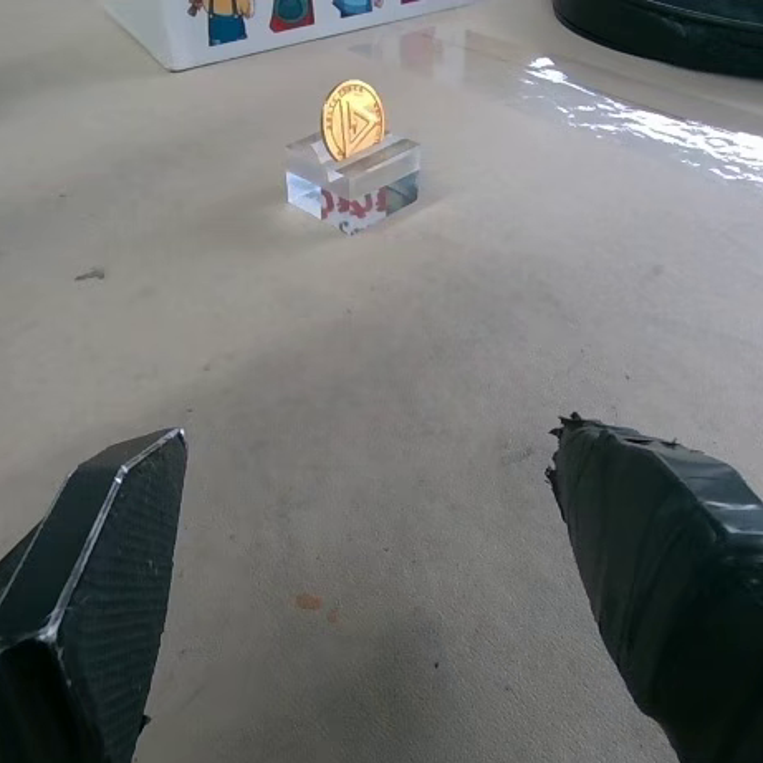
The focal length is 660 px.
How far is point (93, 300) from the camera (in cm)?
18.3
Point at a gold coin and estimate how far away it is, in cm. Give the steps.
Position in the image: (355, 119)
Endpoints: (336, 87), (364, 147)
Apparent span = sqrt((364 - 336)^2 + (147 - 87)^2) = 66 px
Real span: about 2.0 cm
Depth = focal length * real span / apparent span = 660 * 2.0 / 66 = 20.0 cm
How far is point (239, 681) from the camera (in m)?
0.104
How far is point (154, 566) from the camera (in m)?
0.085
